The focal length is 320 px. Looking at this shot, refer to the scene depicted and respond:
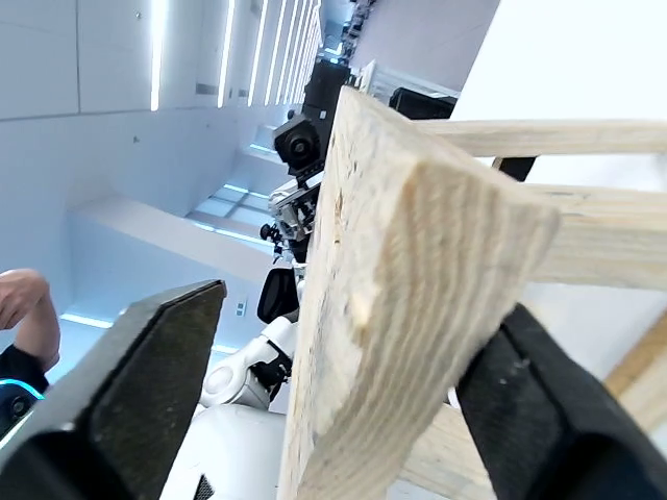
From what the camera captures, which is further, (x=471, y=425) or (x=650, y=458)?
(x=471, y=425)

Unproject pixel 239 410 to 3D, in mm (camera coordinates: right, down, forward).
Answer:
(-102, 159, 358)

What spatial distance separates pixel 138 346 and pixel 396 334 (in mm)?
50

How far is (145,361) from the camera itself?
0.063 meters

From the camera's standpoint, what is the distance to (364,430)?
0.074m

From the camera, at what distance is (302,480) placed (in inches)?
3.36

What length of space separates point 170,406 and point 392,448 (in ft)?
0.173

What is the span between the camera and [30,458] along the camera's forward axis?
0.046 meters

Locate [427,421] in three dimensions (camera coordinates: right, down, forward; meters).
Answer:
(0.023, 0.035, 0.073)

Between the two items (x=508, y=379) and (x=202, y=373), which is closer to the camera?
(x=508, y=379)

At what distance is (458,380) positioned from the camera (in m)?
0.072

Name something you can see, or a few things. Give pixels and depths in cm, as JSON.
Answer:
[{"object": "board", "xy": [391, 302], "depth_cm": 5.9}]

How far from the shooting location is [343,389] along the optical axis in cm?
6.9

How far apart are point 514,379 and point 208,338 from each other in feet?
0.250

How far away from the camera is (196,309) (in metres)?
0.084

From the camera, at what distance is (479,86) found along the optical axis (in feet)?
1.862

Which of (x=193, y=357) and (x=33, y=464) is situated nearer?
(x=33, y=464)

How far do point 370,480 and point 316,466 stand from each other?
16mm
